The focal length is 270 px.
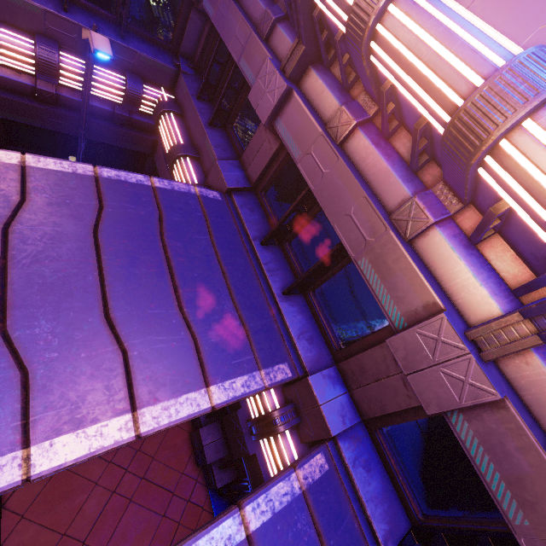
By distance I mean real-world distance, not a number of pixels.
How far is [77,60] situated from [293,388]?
29.7ft

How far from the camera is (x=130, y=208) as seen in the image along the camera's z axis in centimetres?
432

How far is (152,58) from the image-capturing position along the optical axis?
7.52 metres

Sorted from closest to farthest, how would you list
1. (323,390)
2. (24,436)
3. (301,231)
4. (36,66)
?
(24,436) → (323,390) → (301,231) → (36,66)

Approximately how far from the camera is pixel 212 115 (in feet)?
22.6

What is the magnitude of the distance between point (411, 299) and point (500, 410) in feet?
4.21

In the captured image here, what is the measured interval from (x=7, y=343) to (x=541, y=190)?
188 inches

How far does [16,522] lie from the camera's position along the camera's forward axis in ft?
17.6

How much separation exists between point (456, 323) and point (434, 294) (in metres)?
0.36

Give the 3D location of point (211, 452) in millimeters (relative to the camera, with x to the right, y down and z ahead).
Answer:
(-1614, 4687, 7125)

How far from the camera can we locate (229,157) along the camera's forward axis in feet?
21.8

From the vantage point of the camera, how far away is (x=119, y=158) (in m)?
10.3

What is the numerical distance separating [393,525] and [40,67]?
11129 millimetres

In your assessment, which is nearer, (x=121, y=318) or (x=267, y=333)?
(x=121, y=318)

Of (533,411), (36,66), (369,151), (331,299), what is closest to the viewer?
(533,411)

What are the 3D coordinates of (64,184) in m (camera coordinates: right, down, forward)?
(-3.00, -1.27, 3.93)

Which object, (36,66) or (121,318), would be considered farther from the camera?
(36,66)

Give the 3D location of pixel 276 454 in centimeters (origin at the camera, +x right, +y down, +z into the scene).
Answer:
(6, 282, 424)

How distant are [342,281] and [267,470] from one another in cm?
415

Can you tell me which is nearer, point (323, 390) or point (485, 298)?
point (485, 298)

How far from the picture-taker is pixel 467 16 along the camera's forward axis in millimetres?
2311

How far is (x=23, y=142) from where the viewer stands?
871 cm

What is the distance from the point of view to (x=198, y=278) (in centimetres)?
429
